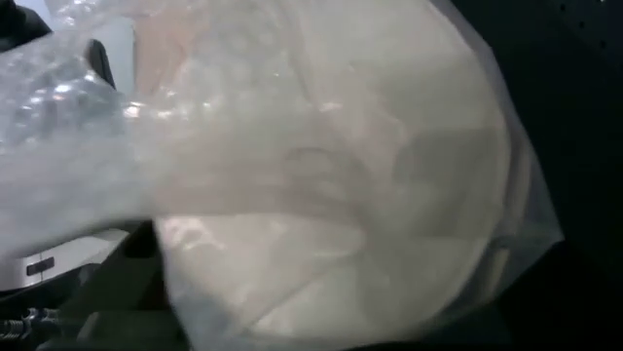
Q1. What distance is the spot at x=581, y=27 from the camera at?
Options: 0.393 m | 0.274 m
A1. 0.274 m

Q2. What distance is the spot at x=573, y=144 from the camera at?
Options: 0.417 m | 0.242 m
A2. 0.242 m

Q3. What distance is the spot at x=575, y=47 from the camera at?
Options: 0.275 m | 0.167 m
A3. 0.275 m

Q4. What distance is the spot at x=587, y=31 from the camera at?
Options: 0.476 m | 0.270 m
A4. 0.270 m

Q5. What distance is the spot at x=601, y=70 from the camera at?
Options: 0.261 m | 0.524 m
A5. 0.261 m

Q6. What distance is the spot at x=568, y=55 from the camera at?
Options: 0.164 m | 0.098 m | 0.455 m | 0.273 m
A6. 0.273 m

